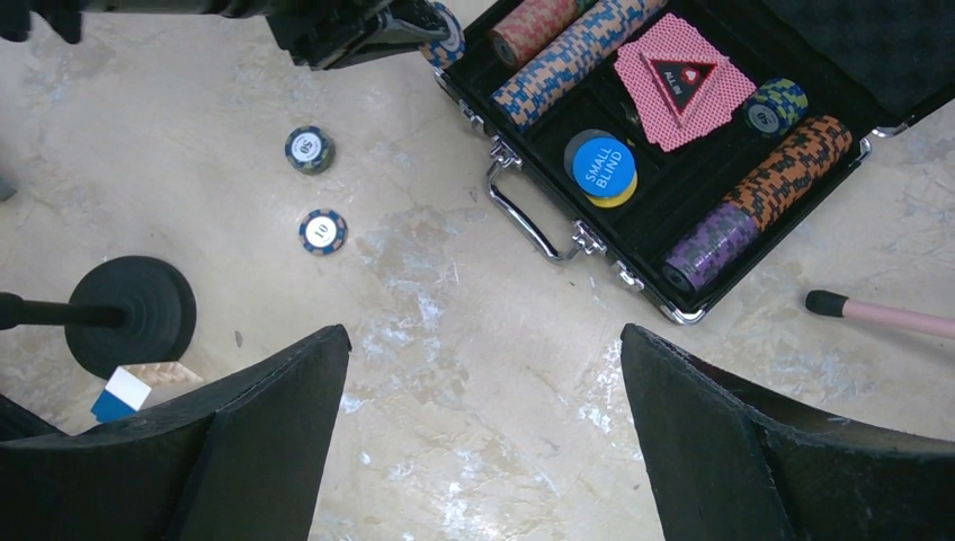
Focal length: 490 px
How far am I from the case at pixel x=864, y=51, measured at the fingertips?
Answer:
40.4 centimetres
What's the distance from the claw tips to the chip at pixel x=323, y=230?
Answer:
31.3 centimetres
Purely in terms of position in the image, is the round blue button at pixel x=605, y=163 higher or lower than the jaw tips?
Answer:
higher
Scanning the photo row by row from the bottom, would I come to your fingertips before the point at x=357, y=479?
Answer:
no
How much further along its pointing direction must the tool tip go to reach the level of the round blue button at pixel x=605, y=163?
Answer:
25.5 centimetres
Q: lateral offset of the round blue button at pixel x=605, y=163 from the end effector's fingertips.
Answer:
right 9.8 centimetres
